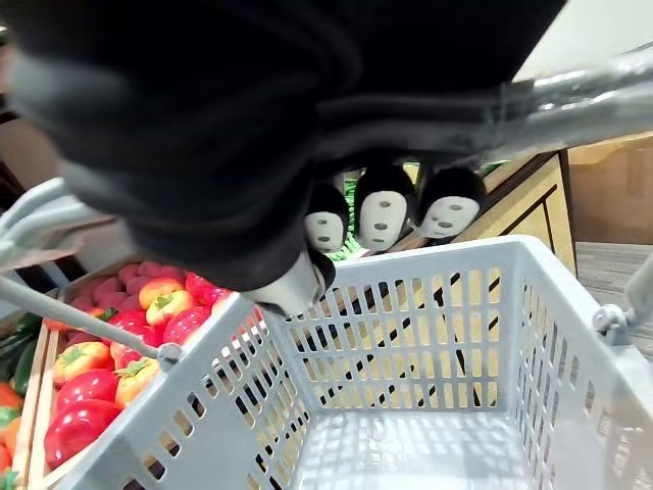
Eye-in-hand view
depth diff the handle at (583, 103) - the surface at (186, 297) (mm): -413
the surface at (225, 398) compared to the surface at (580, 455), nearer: surface at (580, 455)
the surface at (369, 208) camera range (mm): 83
